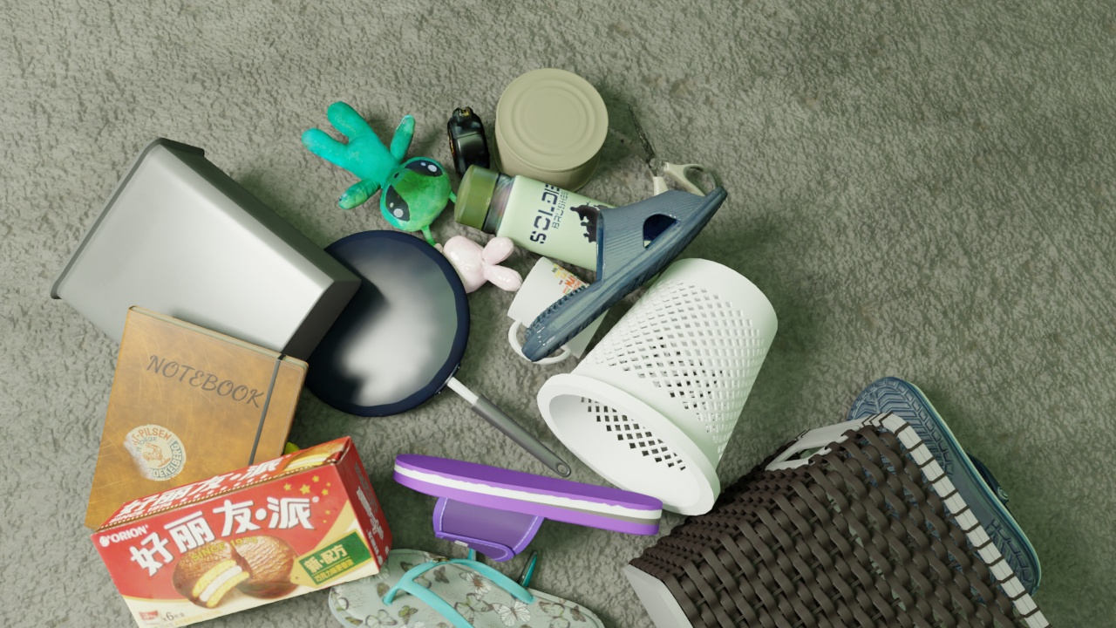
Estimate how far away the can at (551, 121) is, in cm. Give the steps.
Edges: (551, 67), (551, 184)
Physical size: about 13.3 cm
Size in the image = 184 - 67 = 117 px
Focal length: about 800 px
Depth = focal length * physical size / size in the image = 800 * 13.3 / 117 = 90.9 cm
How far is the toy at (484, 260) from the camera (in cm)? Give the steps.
Edges: (434, 246), (514, 246)
Physical size: about 8.7 cm
Size in the image = 514 - 434 = 80 px
Depth = focal length * physical size / size in the image = 800 * 8.7 / 80 = 87.0 cm
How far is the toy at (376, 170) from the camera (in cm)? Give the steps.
Edges: (301, 135), (455, 198)
Physical size: about 18.4 cm
Size in the image = sqrt((455 - 301)^2 + (198 - 135)^2) = 166 px
Depth = focal length * physical size / size in the image = 800 * 18.4 / 166 = 88.7 cm
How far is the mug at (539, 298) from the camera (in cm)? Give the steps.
Edges: (571, 273), (520, 357)
Physical size: about 10.5 cm
Size in the image = sqrt((571 - 520)^2 + (357 - 273)^2) = 98 px
Depth = focal length * physical size / size in the image = 800 * 10.5 / 98 = 85.7 cm
